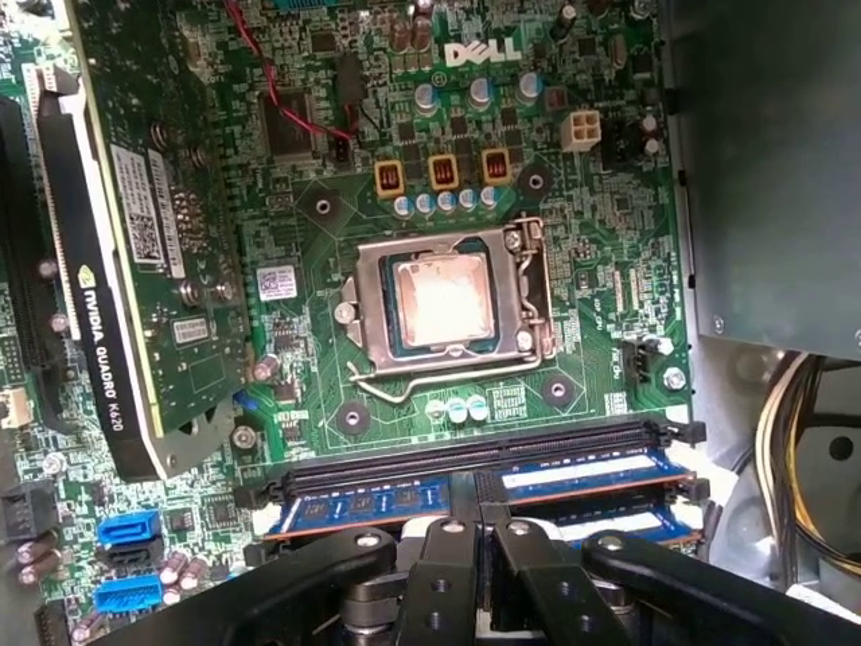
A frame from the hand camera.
Q: So the gripper opens to 3 in. Is the CPU socket narrow enough for it? True or false?
A: true
Q: Hey, how would you shift the motherboard at pixel (x=384, y=218) so it ends up where the CPU socket at pixel (x=444, y=302) is? Use the camera's left/right, up/down and forward/back.
A: 0.8 in right, 1.1 in down and 0.0 in back
